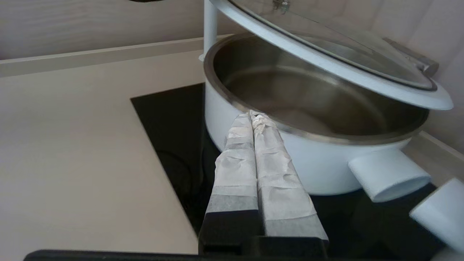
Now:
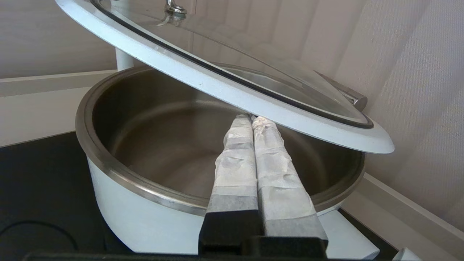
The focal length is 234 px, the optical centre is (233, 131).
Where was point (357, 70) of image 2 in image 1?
[434, 37]
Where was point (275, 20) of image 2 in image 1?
out of view
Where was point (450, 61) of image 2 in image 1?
out of view
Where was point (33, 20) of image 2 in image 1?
out of view
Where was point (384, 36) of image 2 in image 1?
out of view
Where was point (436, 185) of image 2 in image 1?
out of view
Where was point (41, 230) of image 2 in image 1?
[180, 150]
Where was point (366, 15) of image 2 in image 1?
out of view
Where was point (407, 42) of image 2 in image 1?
out of view
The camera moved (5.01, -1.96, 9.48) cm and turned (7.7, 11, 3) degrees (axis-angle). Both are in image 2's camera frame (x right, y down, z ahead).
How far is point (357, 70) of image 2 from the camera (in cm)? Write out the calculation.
In image 1: (434, 37)
Lens distortion: small
Without the rotation = (434, 37) rotated by (-7.7, -11, -3) degrees = (357, 73)
Parallax in y = 73 - 70 = 3 px, too small to triangulate
Depth ~ 37.5 cm
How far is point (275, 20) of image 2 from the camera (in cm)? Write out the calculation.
In image 1: out of view, so can't triangulate
Depth ~ 48.0 cm
